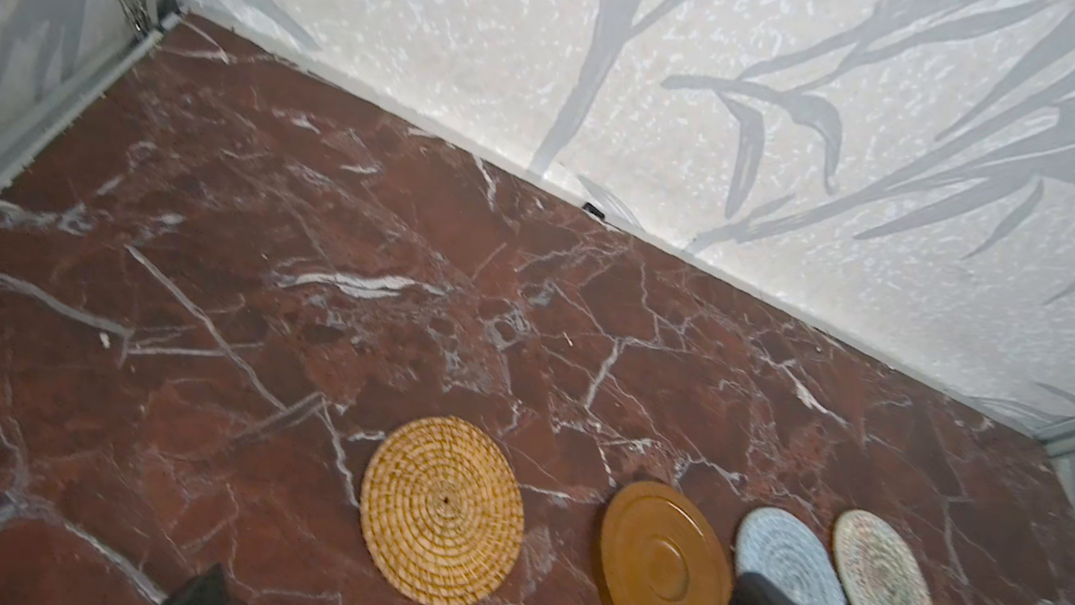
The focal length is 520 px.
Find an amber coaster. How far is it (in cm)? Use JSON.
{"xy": [661, 557], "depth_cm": 36.5}
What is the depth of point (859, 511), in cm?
47.2
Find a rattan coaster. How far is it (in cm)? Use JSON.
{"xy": [440, 490], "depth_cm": 32.9}
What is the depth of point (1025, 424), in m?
0.73
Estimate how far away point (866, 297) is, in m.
0.62
